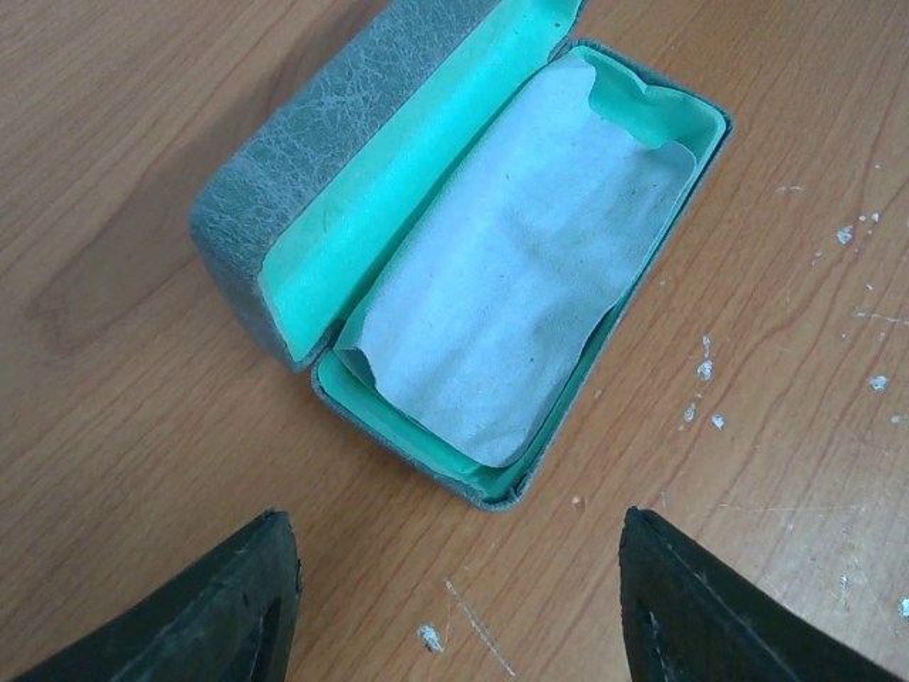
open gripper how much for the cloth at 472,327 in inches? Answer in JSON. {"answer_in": 2.3}
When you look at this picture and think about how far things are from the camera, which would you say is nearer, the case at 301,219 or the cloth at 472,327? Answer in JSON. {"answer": "case"}
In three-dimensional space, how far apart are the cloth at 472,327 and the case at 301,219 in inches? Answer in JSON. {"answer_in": 3.3}
